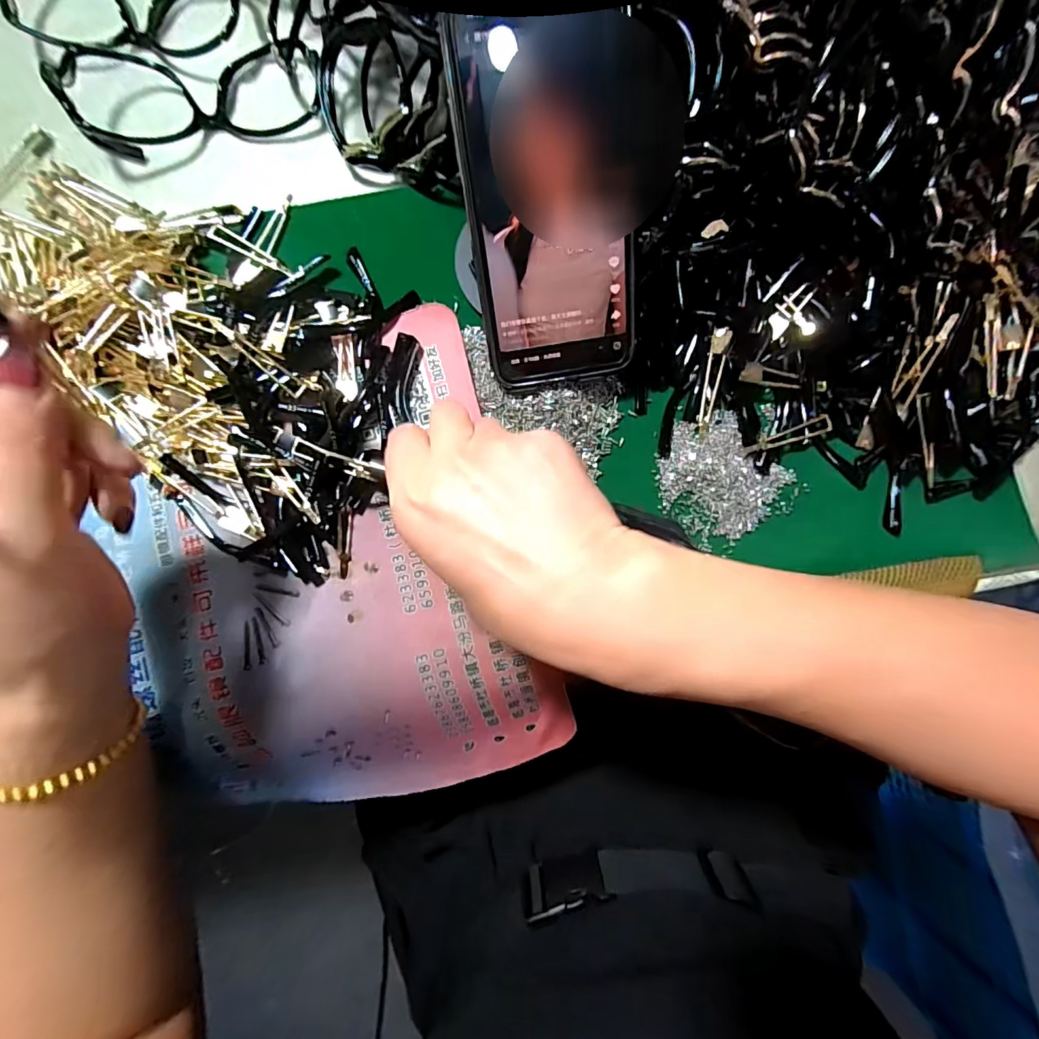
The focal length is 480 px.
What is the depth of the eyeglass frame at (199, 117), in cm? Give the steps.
Endpoints: (51, 93), (318, 98)
Actual size ≈ 16.0 cm
Size in pixels = √((318 - 51)² + (98 - 93)²) = 267 px
Depth = focal length · actual size / size in pixels = 480 · 16.0 / 267 = 28.8 cm
